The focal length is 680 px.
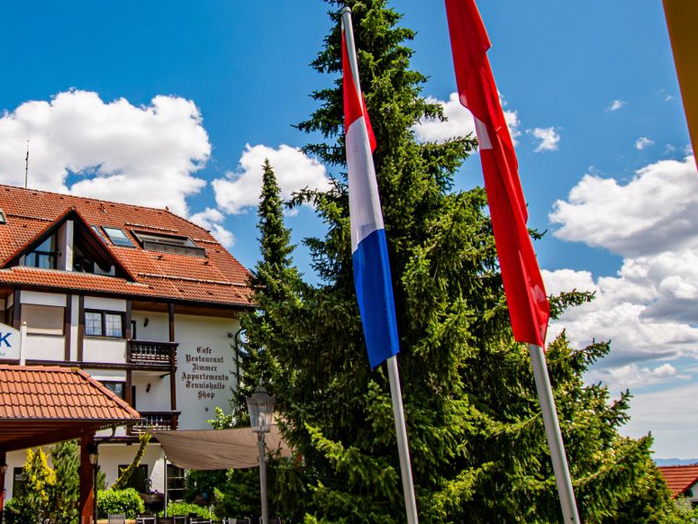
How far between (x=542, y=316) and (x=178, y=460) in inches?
357

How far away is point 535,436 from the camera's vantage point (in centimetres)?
873

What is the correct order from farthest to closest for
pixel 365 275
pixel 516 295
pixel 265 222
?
pixel 265 222, pixel 365 275, pixel 516 295

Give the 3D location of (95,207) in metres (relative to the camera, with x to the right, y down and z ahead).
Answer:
(-12.91, -2.75, 36.41)

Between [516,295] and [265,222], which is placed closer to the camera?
[516,295]

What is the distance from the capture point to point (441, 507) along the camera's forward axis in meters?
8.27

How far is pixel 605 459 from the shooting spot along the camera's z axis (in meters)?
9.19

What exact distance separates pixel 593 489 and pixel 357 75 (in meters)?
6.42

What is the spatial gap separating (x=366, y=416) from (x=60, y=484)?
1425 centimetres

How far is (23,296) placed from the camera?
27.1 m

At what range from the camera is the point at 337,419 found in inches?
366

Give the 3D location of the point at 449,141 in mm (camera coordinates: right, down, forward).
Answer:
(1690, -1987, 11216)

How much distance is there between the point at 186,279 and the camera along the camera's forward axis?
32.6 m

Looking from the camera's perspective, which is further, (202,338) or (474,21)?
(202,338)

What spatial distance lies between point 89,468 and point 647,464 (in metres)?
11.3

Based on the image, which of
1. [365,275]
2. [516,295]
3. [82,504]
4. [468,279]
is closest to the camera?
[516,295]

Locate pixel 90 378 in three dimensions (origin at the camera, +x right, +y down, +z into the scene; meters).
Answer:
(-5.55, 2.55, 15.24)

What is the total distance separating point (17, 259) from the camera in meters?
28.0

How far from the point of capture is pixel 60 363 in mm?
27141

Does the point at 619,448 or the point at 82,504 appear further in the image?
the point at 82,504

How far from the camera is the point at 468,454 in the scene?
358 inches

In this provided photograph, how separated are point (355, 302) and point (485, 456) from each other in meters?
2.82

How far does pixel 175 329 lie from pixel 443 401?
24264 mm
